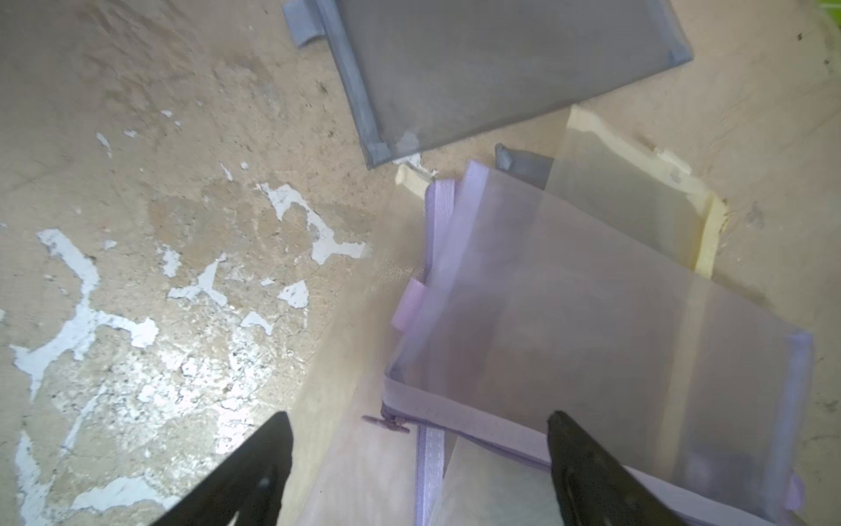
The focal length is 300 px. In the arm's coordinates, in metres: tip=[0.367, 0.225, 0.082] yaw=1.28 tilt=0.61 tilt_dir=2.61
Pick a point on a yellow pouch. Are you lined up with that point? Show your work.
Yellow pouch: pixel (636, 191)
Spot straight below the gripper: (408, 399)
Offset right in the picture ≈ 0.129 m
Offset up in the picture ≈ 0.097 m
Picture right, in the arm's axes = (cos(yaw), sin(yaw)) = (cos(1.28), sin(1.28)) = (0.287, 0.958)
Picture up, in the arm's axes = (-sin(yaw), cos(yaw)) = (-0.958, 0.287)
Move = offset right · picture right + offset up · picture up = 0.129 · (0.287, 0.958) + 0.097 · (-0.958, 0.287) = (-0.056, 0.151) m
Goal = tip + move = (0.367, 0.225) + (-0.056, 0.151) = (0.311, 0.376) m
Length of the move = √((-0.056)² + 0.151²) = 0.161 m
Lined up (within 0.02 m)? 0.161 ≥ 0.02, so no
